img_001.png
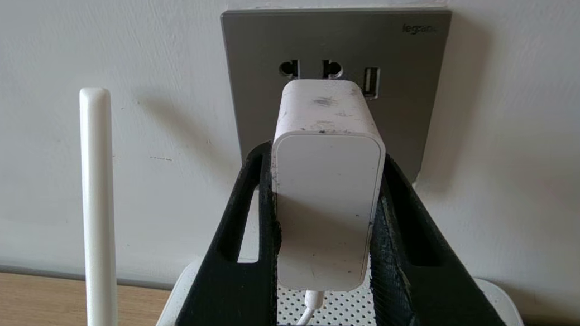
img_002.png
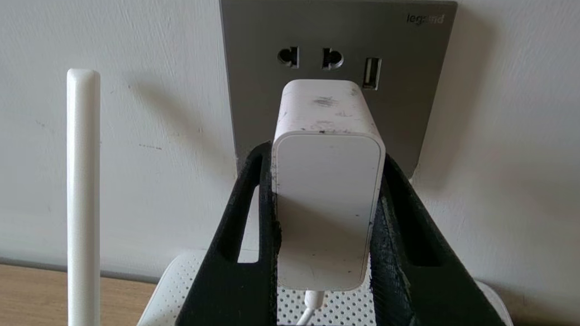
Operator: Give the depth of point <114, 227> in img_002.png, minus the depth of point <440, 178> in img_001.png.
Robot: 2 inches
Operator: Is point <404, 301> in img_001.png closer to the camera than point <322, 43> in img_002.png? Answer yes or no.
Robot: yes
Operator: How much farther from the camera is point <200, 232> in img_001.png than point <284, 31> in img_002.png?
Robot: 3 inches
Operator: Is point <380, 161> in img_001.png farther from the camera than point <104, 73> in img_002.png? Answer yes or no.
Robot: no
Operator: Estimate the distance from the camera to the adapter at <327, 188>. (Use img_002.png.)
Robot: 4 inches
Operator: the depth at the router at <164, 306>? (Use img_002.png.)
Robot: 8 inches
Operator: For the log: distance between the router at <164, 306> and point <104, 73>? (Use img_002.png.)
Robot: 5 inches
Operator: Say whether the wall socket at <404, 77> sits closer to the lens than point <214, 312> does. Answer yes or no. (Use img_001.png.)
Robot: no
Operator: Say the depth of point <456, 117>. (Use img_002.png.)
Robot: 6 inches
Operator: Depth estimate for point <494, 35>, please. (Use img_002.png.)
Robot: 5 inches
